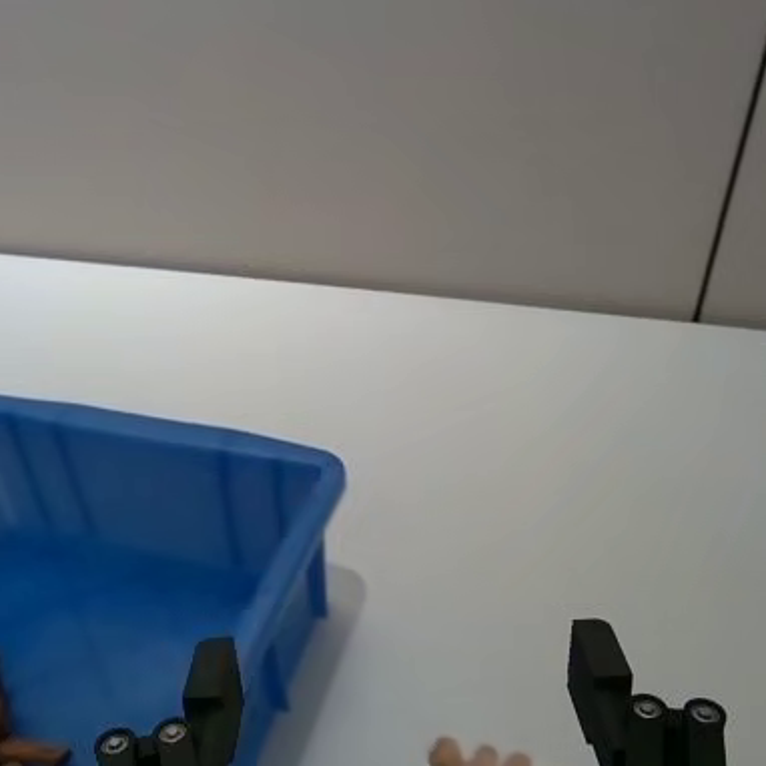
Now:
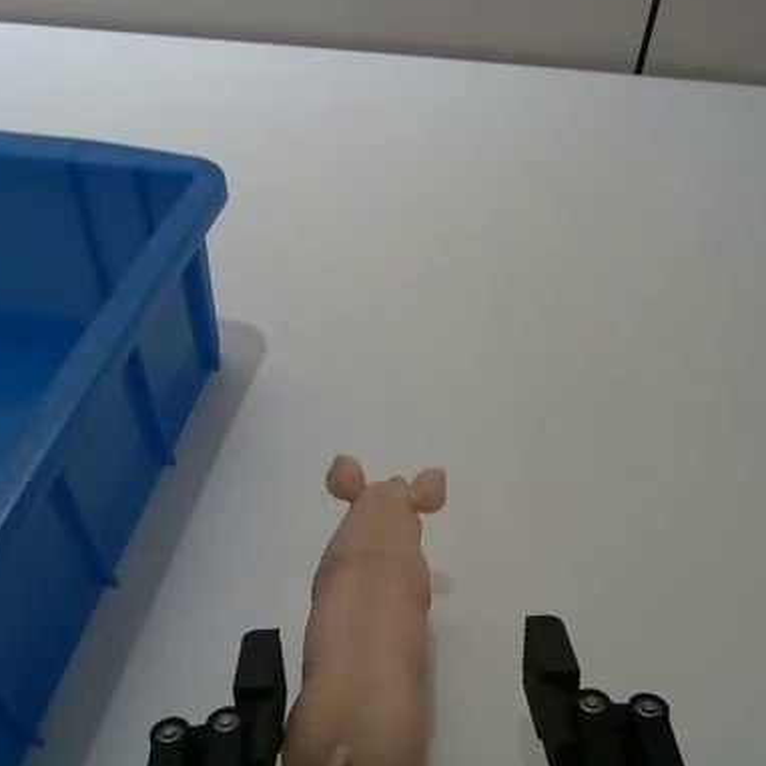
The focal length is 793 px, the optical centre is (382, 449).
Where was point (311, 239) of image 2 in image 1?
[406, 484]
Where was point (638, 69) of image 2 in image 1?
[696, 315]
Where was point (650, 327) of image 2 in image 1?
[712, 583]
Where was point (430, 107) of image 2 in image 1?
[510, 353]
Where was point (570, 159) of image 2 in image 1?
[637, 407]
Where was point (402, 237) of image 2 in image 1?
[486, 484]
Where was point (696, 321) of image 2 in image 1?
[755, 578]
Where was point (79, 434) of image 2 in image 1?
hidden
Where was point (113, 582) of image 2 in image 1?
out of view
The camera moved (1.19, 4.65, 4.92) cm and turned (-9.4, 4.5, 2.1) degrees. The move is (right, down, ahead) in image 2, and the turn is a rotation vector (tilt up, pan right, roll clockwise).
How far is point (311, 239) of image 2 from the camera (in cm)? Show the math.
Same point in image 1: (406, 484)
Lens distortion: small
With the camera's turn undone = (406, 484) rotated by (9.4, -4.5, -2.1) degrees = (342, 354)
Parallax in y = 354 - 239 = 115 px
Pixels from centre = 354 - 449 = -95 px
Depth = (focal length * move down - pixels from centre * move ahead) / parallax = (793 * 4.65 - (-95) * 4.92) / 115 = (3687.45 - (-467.4)) / 115 = 4154.85 / 115 = 36.1 cm
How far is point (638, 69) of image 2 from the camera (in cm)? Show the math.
Same point in image 1: (696, 315)
Lens distortion: small
With the camera's turn undone = (696, 315) rotated by (9.4, -4.5, -2.1) degrees = (630, 171)
Parallax in y = 171 - 69 = 102 px
Pixels from centre = 171 - 449 = -278 px
Depth = (focal length * move down - pixels from centre * move ahead) / parallax = (793 * 4.65 - (-278) * 4.92) / 102 = (3687.45 - (-1367.76)) / 102 = 5055.21 / 102 = 49.6 cm
